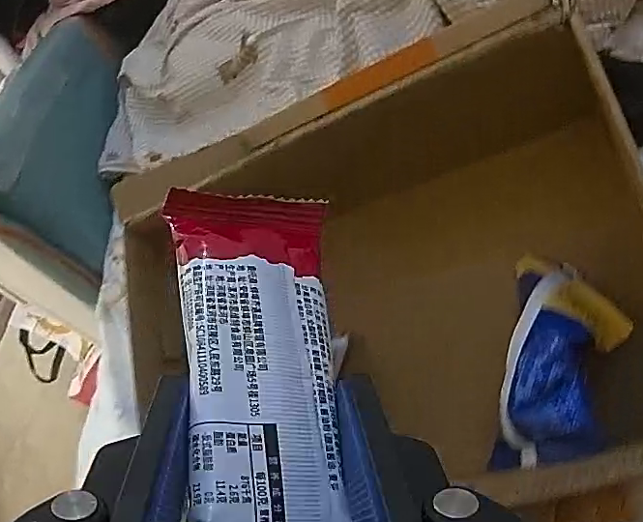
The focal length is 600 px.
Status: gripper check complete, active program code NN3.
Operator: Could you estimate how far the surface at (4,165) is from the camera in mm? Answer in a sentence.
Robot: The camera sees the surface at (4,165) at a depth of 621mm.
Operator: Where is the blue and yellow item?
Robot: It is inside the cardboard box, on the right side.
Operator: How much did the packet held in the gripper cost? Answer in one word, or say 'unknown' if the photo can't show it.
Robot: Unknown
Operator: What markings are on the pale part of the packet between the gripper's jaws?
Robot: It is covered in small dark printed text, with a table and a barcode-like set of stripes.
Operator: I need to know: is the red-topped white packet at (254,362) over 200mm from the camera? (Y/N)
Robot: N
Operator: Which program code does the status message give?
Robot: Program code NN3
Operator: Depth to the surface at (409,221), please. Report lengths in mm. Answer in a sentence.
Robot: Looking through the camera, the surface at (409,221) is about 362mm away.
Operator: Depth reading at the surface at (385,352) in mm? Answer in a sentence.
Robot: The surface at (385,352) appears at a camera distance of 353mm.
